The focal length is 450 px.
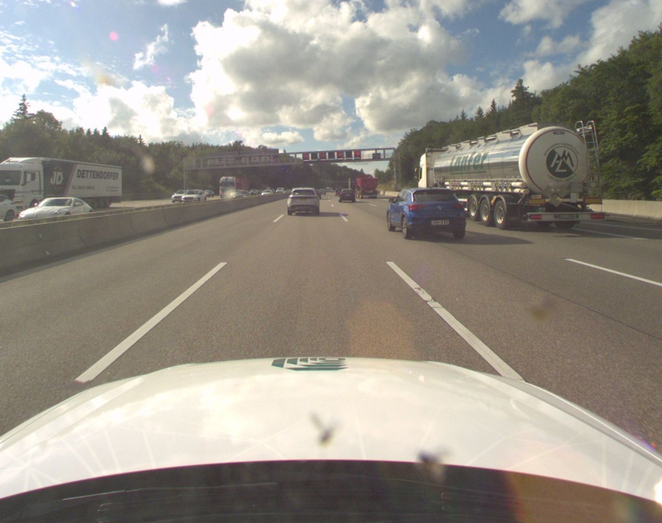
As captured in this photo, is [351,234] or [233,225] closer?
[351,234]

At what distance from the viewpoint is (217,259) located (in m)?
10.1

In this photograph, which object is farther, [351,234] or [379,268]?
[351,234]

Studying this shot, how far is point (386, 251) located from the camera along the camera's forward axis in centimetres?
1107

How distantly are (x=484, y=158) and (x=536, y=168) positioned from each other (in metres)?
4.25

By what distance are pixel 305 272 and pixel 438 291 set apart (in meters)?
2.54

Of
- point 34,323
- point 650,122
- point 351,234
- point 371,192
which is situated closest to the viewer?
point 34,323

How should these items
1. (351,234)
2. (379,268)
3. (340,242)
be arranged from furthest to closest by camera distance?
(351,234) → (340,242) → (379,268)

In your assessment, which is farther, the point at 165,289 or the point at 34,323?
the point at 165,289

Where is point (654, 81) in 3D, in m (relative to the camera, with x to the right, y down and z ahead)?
(28.27, -15.69, 39.44)

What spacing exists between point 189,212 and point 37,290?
16.0 metres

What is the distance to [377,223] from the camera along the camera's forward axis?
65.3 feet

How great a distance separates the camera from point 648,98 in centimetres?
4501

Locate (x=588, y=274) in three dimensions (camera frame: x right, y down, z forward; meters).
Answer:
(4.38, 0.16, 8.20)

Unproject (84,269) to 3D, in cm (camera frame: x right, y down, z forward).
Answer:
(-489, 16, 874)

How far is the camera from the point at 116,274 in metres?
8.51

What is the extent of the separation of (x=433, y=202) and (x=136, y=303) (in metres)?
8.14

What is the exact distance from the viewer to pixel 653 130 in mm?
44523

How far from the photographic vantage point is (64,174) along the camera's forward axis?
32640 mm

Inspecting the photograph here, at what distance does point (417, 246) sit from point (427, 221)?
2.39 ft

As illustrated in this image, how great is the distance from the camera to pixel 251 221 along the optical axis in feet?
71.3

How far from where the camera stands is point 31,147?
5215 cm

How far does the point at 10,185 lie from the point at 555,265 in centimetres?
3163
